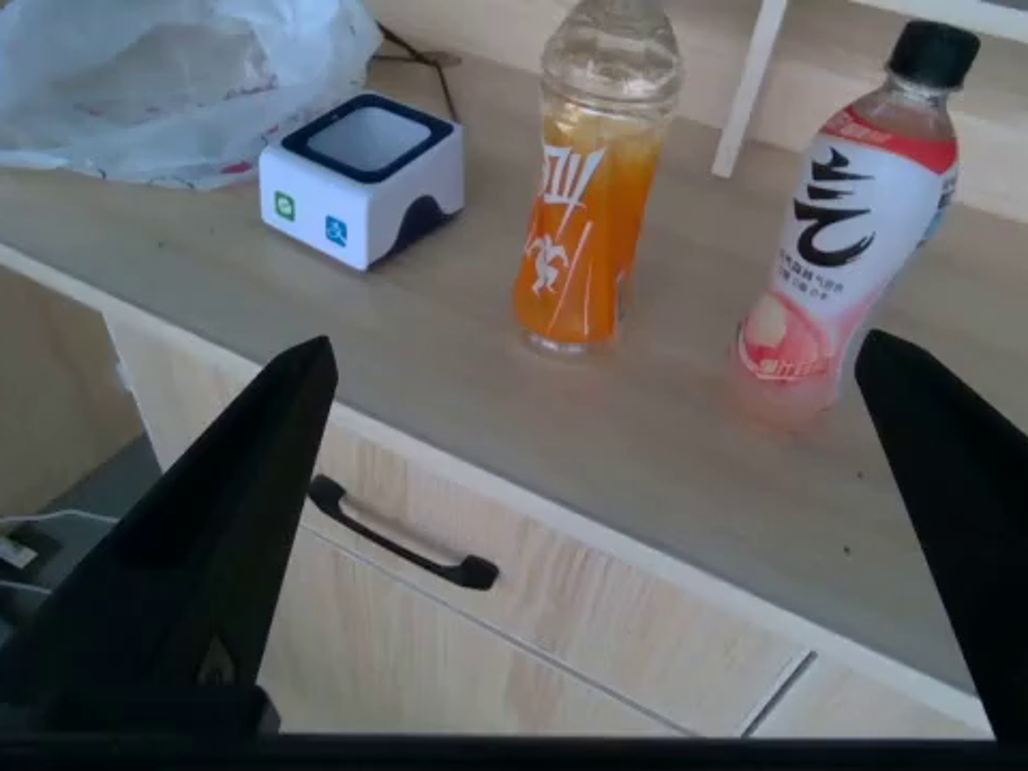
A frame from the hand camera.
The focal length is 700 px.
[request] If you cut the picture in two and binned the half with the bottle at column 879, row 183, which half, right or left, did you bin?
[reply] right
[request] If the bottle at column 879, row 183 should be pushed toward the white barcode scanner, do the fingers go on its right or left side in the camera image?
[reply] right
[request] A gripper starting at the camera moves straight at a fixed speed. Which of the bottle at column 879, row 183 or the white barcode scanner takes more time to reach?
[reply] the white barcode scanner
